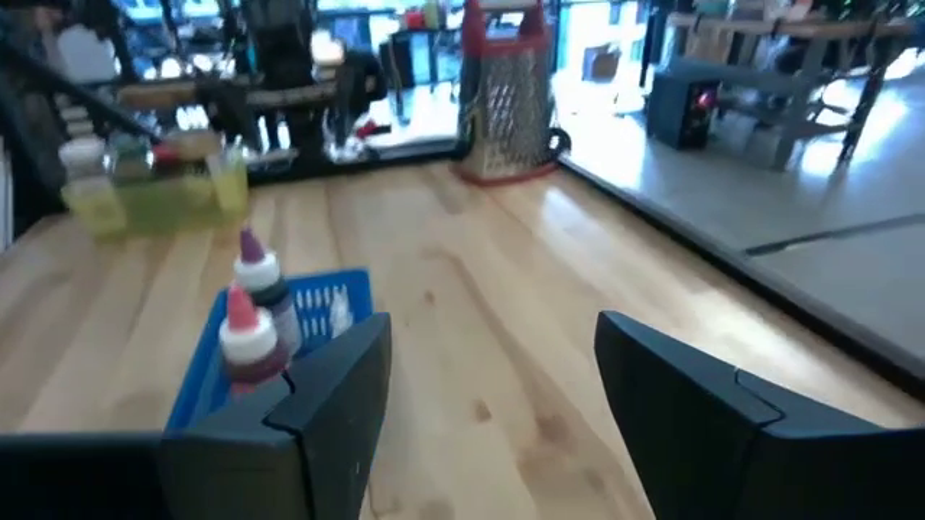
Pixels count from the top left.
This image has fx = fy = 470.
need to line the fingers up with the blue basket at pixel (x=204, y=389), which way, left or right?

Left

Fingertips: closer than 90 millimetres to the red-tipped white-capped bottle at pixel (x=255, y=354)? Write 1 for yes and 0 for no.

0

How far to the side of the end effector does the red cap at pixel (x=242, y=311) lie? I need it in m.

0.125 metres to the left

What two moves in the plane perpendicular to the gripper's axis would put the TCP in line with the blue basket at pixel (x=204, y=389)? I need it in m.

0.166 metres to the left and 0.118 metres down

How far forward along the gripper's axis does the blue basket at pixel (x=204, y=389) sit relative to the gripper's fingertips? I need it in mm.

~143 millimetres

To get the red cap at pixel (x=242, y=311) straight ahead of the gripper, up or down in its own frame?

Down

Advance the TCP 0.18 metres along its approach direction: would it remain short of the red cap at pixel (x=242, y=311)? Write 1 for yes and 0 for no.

0

